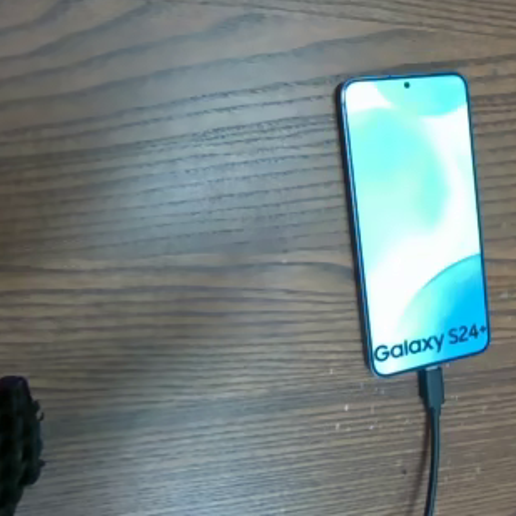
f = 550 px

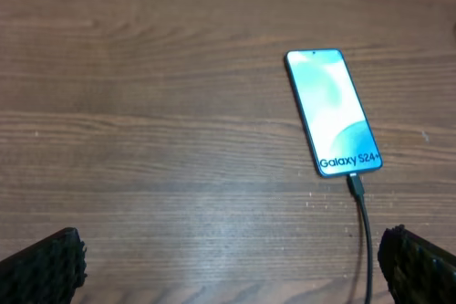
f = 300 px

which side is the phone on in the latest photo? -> right
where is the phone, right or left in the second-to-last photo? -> right
